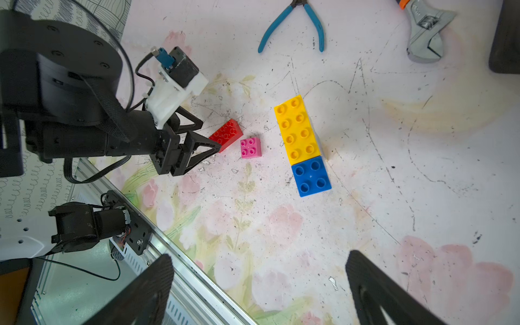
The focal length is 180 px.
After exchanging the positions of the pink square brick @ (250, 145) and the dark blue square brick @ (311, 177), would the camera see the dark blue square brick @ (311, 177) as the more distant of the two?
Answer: yes
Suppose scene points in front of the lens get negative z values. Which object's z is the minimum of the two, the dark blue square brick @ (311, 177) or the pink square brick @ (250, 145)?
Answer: the pink square brick
